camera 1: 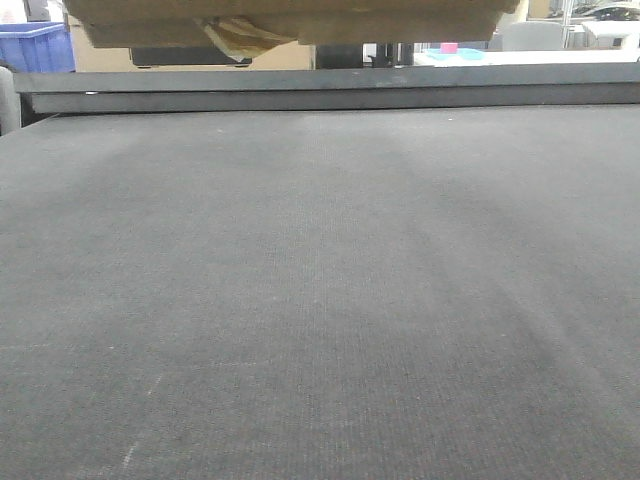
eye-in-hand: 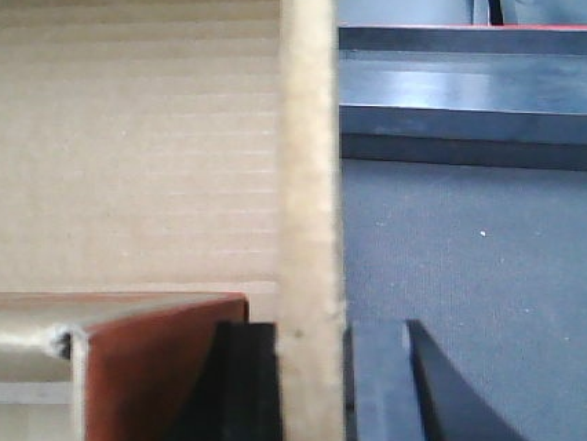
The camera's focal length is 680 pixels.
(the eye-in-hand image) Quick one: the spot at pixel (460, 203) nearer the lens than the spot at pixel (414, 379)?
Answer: No
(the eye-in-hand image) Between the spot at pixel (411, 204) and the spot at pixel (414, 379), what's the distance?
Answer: ~61.9 centimetres
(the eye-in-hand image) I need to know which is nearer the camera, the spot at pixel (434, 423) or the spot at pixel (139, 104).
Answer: It's the spot at pixel (434, 423).
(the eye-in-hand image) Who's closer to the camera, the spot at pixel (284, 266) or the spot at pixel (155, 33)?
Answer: That's the spot at pixel (284, 266).
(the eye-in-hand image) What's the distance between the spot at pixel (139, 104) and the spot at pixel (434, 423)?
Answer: Just about 22.3 centimetres.
